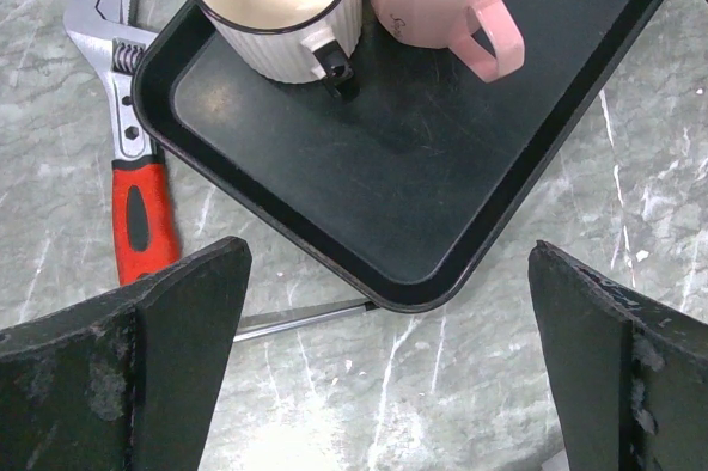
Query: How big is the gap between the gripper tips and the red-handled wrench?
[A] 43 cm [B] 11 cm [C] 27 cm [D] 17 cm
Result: C
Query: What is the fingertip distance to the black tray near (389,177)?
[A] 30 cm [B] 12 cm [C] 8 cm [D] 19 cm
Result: D
